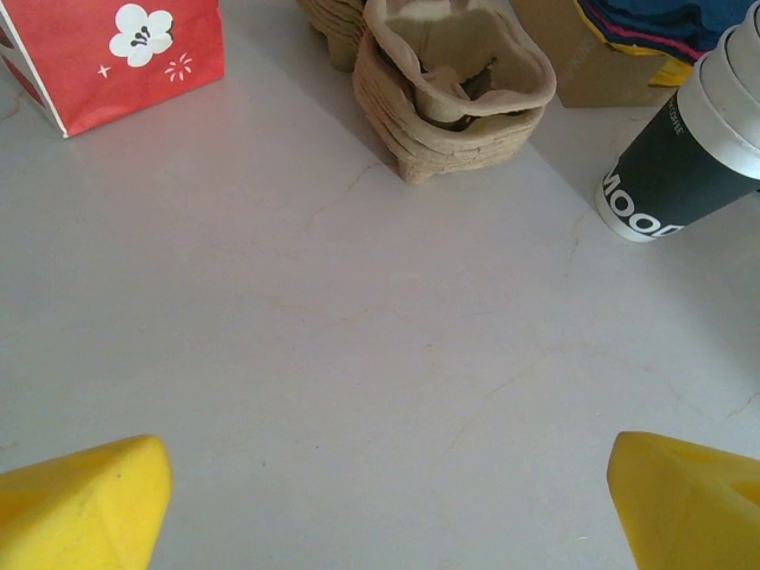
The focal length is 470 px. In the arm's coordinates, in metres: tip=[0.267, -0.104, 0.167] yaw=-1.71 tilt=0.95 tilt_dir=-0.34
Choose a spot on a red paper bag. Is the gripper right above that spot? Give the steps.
Red paper bag: pixel (93, 59)
Going straight down, the gripper lands at: (306, 496)
Error right in the picture: about -0.131 m
Error up in the picture: about 0.204 m
Picture right, in the arm's axes = (cos(yaw), sin(yaw)) = (cos(-1.71), sin(-1.71)) = (-0.139, -0.990)
Picture up, in the arm's axes = (-sin(yaw), cos(yaw)) = (0.990, -0.139)
Move = error right * picture right + error up * picture up = -0.131 * (-0.139, -0.990) + 0.204 * (0.990, -0.139) = (0.220, 0.101) m
Target = tip + move = (0.267, -0.104) + (0.220, 0.101) = (0.487, -0.003) m
Length of the move = sqrt(0.220^2 + 0.101^2) = 0.242 m
Lined up (within 0.02 m)? 0.242 >= 0.02, so no
